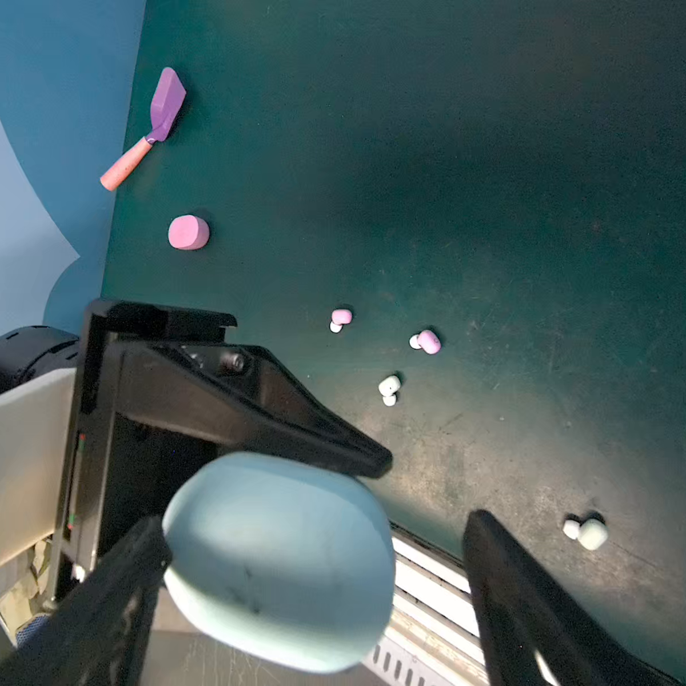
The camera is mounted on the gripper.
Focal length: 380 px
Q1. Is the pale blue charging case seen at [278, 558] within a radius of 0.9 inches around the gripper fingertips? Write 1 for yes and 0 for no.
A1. 1

